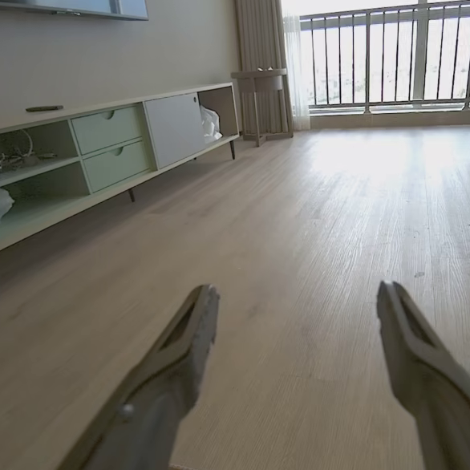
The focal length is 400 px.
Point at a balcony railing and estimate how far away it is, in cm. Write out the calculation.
Location: (374, 71)
Edges: (418, 5), (425, 104)
Span in the image = sqrt((425 - 418)^2 + (104 - 5)^2) = 99 px
Actual span ≈ 73.9 cm
Distance from the camera = focal length * actual span / span in the image = 400 * 73.9 / 99 = 298.6 cm
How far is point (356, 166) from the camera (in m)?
2.261
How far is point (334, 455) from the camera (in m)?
0.652
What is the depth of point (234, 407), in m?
0.764
